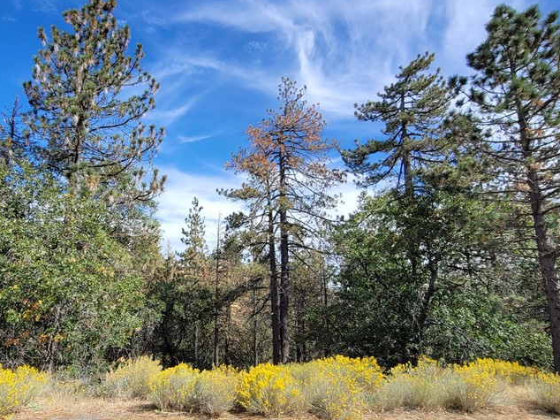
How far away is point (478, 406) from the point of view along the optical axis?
654 centimetres

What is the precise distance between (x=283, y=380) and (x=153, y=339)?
74.0 ft

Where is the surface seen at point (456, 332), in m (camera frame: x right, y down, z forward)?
(5.53, 3.97, 13.14)

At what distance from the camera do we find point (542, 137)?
9847 millimetres

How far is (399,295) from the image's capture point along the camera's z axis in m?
13.7

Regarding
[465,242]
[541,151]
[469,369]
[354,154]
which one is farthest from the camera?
[354,154]

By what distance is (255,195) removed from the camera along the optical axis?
51.2ft

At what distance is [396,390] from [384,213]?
26.0ft

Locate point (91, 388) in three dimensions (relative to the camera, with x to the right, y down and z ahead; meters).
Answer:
(-3.45, 3.25, 6.43)

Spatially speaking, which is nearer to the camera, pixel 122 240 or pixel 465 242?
pixel 465 242

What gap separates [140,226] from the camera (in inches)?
601

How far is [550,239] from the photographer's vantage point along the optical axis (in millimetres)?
11172

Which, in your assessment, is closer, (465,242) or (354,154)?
(465,242)

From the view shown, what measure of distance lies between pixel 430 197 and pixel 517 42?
14.7 feet

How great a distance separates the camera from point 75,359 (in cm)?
862

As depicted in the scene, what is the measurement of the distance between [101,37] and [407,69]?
12563 mm

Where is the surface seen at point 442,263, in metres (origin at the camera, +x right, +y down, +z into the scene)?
(5.12, 1.77, 13.21)

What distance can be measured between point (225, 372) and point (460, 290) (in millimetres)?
9059

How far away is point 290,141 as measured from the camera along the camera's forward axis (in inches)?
622

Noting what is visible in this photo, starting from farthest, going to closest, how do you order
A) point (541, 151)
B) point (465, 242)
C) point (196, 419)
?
point (465, 242), point (541, 151), point (196, 419)

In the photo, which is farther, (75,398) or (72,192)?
(72,192)

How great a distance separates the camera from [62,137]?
11926mm

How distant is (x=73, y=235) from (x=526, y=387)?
1036 centimetres
